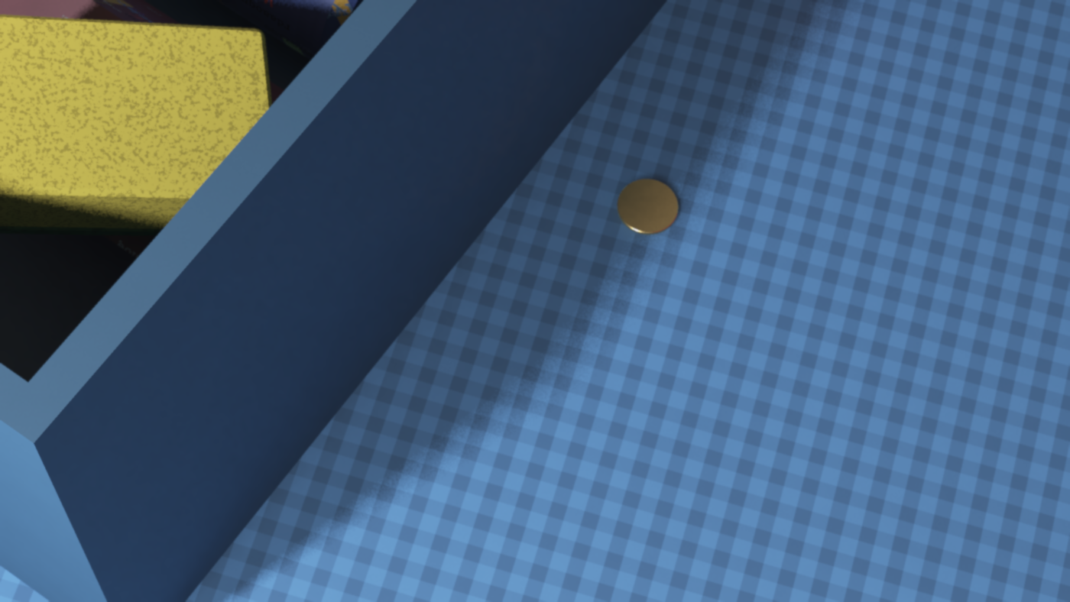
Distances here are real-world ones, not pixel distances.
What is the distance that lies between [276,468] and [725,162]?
22.7cm

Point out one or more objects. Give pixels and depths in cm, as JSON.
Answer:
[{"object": "coin", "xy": [647, 206], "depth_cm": 87.2}]

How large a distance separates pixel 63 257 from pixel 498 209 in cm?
17.4

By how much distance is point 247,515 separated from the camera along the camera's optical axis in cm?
80.3

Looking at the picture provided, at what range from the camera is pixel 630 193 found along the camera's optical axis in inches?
34.42

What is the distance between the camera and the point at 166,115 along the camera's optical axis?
736mm

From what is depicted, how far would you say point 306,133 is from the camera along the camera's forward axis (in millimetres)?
635

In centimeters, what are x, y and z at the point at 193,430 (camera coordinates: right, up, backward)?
(-11.0, -4.2, -69.6)

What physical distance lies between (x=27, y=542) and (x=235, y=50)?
0.603 feet

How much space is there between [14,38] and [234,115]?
0.08 m

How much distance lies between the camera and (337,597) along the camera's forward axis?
2.622 feet

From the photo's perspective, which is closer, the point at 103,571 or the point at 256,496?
the point at 103,571

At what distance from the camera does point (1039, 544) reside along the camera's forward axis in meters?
0.82

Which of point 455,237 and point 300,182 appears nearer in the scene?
point 300,182

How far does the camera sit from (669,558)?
0.81 metres

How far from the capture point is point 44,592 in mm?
784

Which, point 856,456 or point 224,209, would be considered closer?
point 224,209

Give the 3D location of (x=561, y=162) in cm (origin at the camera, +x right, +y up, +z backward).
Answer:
(1.1, 5.7, -88.1)
